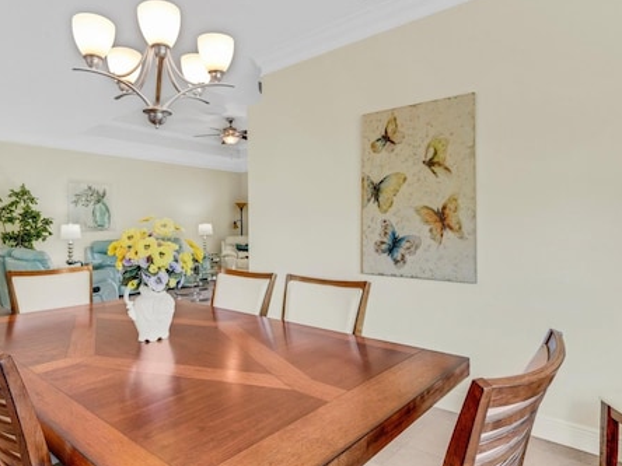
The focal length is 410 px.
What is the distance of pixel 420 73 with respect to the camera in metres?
2.84

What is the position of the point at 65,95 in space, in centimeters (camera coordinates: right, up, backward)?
(-289, 161, -459)

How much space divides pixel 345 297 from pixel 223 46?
1.47 meters

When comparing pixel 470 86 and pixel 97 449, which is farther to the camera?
pixel 470 86

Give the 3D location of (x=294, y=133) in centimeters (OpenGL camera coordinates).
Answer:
(-15, 85, -350)

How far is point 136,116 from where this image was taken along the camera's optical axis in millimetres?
6309

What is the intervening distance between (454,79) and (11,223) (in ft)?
20.7

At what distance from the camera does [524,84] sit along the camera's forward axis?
8.16 ft

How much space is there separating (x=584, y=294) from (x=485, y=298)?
1.62 feet

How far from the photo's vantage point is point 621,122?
2251 millimetres

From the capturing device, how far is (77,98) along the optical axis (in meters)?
4.73

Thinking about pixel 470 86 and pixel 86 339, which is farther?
pixel 470 86

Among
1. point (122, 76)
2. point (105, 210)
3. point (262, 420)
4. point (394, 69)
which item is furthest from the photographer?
point (105, 210)

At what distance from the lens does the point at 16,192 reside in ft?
19.2

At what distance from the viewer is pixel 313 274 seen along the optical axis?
11.1 ft

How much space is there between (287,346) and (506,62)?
2122 millimetres

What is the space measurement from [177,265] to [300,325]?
0.65 metres

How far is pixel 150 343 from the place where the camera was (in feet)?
5.42

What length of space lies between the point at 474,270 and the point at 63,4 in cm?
326

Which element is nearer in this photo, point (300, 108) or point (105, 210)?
point (300, 108)

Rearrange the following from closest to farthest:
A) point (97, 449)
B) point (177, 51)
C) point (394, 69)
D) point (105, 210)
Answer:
point (97, 449) → point (394, 69) → point (177, 51) → point (105, 210)

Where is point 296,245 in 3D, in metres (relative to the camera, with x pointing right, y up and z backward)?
(-0.14, -0.11, -3.50)

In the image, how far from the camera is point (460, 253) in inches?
106
